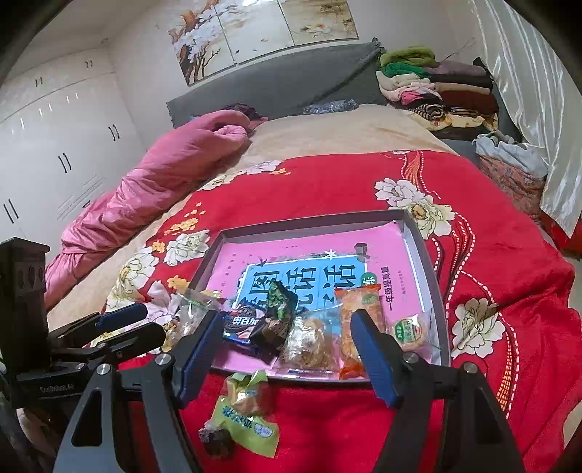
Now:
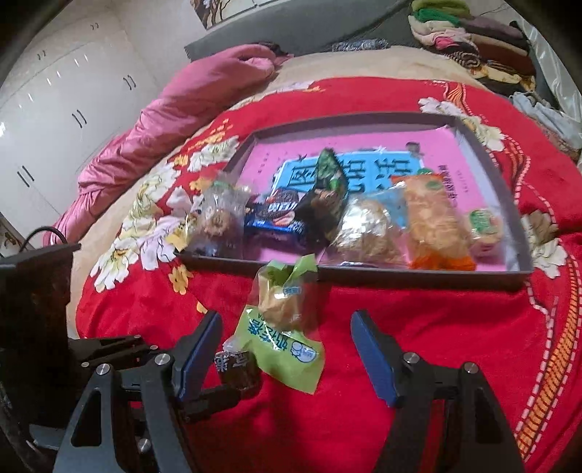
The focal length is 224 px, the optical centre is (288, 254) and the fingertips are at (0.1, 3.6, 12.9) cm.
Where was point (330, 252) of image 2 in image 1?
[280, 360]
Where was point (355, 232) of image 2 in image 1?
[297, 350]
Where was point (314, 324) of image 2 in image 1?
[270, 411]
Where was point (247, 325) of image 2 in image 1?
[222, 410]
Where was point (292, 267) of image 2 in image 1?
[250, 377]
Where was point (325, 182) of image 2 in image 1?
[273, 310]
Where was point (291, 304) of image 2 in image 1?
[251, 401]
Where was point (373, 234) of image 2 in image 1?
[309, 352]
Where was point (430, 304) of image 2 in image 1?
[355, 399]
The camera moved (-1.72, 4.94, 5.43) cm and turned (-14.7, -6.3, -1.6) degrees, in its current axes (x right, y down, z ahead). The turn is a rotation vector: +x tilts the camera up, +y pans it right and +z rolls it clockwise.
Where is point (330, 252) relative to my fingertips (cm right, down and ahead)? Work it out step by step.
Match in image 1: (280, 360)
Lens distortion: too large to triangulate
Estimated depth ≈ 15.8 cm
Right of the camera = (x − centre x) × depth / focal length = (330 − 288) × 15.8 / 224 = 3.0 cm
Down from the camera = (y − centre y) × depth / focal length = (252 − 254) × 15.8 / 224 = -0.1 cm
Offset = (right, down, depth) − fingertips = (3.0, -0.1, 15.8) − (0.1, 3.6, 12.9) = (2.9, -3.7, 2.9) cm
If I closed now, would that point be between the fingertips? no
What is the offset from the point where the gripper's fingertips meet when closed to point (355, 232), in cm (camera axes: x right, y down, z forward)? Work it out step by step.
Match in image 1: (297, 350)
Lens distortion: too large to triangulate
Estimated depth ≈ 14.3 cm
Right of the camera ≈ 4.5 cm
Down from the camera ≈ -1.5 cm
Offset = (right, down, depth) − fingertips = (4.5, -1.5, 14.3) − (0.1, 3.6, 12.9) = (4.4, -5.1, 1.4) cm
If I closed now, would that point be between the fingertips? no
